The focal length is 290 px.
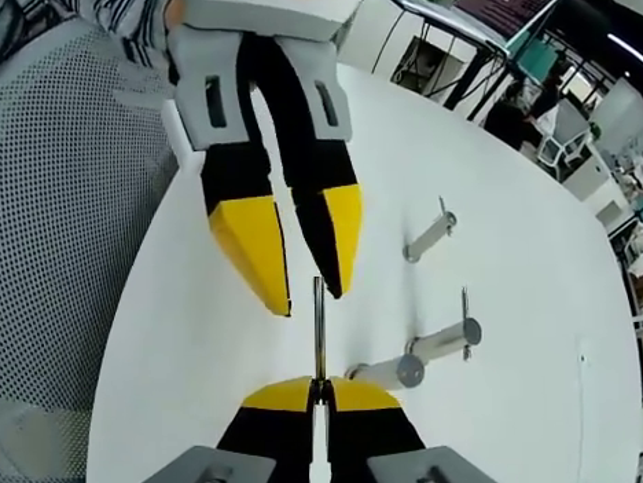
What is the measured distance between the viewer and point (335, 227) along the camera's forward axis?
4.74 inches

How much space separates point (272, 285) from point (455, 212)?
29.4 cm

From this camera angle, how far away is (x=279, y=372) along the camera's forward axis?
0.179 m

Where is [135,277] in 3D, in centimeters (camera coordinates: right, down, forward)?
(-13.3, 2.5, 17.7)

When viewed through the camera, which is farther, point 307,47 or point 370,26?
point 370,26

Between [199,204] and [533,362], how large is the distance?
0.394 metres

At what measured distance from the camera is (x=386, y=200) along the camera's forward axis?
297mm

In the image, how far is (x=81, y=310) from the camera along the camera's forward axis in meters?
0.159

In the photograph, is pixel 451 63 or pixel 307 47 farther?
pixel 451 63

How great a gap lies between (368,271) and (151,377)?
18.6 cm

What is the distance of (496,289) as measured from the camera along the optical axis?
288 millimetres

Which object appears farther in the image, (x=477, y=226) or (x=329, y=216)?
(x=477, y=226)

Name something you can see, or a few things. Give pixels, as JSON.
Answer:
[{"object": "cotter pin", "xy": [319, 325]}]

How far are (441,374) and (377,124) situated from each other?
0.316 meters

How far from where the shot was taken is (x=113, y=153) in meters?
0.186

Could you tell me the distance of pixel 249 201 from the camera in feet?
0.330

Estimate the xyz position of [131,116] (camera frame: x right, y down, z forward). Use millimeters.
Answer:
(-163, -111, 197)

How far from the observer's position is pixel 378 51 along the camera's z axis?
1650 mm
